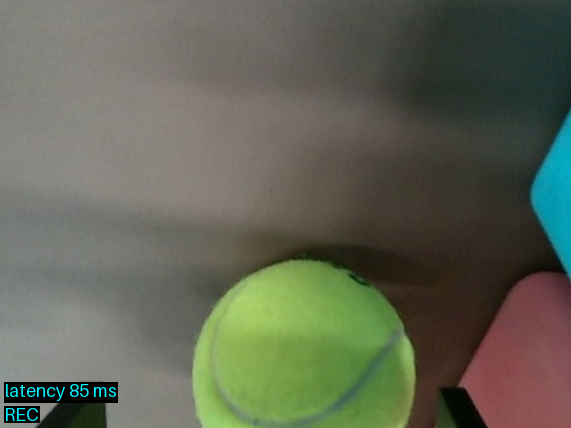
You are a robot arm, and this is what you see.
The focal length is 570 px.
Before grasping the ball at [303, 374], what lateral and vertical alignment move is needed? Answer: right 0.008 m, up 0.014 m
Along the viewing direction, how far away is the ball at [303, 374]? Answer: 0.147 m
